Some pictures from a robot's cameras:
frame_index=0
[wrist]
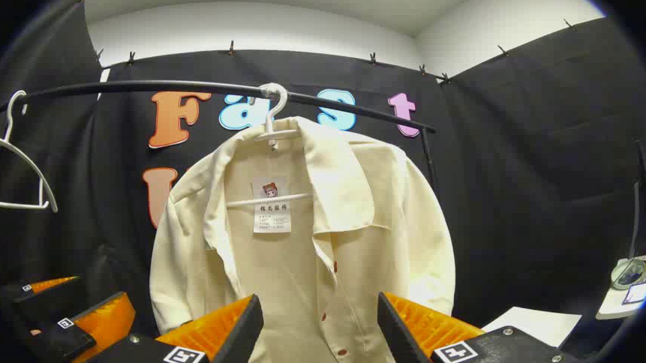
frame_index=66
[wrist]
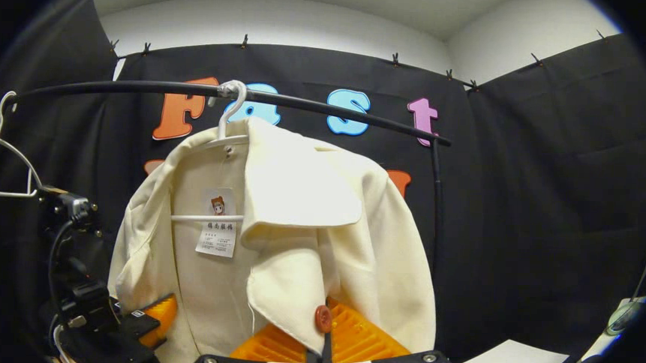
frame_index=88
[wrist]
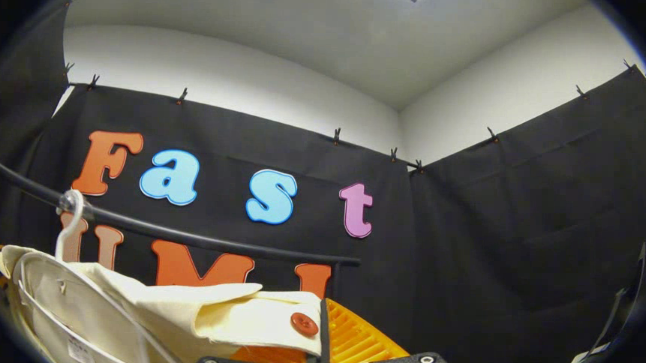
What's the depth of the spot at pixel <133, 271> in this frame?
The depth is 60.7 centimetres.
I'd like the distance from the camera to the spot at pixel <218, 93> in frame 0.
Looks like 32.9 centimetres.
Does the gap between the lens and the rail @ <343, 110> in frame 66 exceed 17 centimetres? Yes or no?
Yes
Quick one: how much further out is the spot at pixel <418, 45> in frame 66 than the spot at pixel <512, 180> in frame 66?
By about 77.1 centimetres.
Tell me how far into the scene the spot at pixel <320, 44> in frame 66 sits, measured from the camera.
Roughly 145.0 centimetres.
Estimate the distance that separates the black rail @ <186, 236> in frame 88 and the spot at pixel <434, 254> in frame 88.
I'd say 113.2 centimetres.
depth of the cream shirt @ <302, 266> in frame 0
33.7 centimetres or so.
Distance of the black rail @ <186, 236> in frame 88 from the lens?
Around 25.6 centimetres.
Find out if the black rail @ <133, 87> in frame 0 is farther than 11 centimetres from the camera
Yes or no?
Yes
